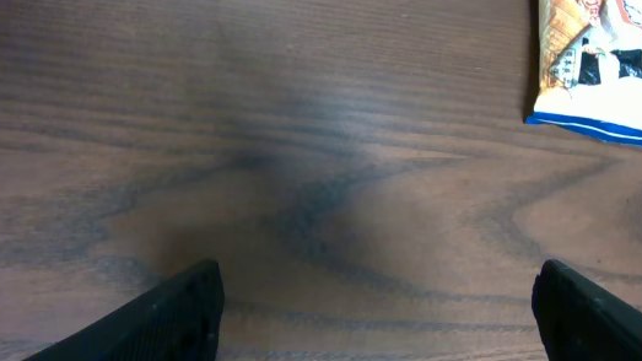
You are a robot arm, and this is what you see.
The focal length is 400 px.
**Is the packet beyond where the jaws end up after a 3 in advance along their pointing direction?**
yes

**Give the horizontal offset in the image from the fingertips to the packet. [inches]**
Probably 6.1 in to the right.

